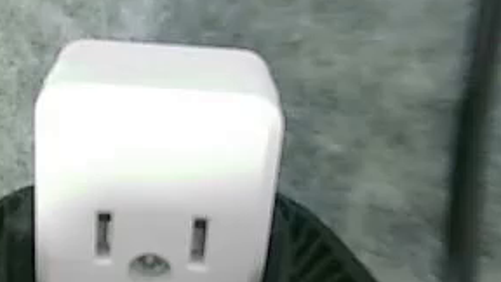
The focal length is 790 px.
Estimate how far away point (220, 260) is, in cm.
11.1
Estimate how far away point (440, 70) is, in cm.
14.7
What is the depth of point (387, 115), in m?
0.15
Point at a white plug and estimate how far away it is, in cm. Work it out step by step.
Position in the image: (157, 136)
Edge pixels: (34, 233), (267, 248)
Size in the image = sqrt((267 - 34)^2 + (248 - 233)^2) = 233 px
Actual size ≈ 3.3 cm
Depth = focal length * actual size / size in the image = 790 * 3.3 / 233 = 11.2 cm
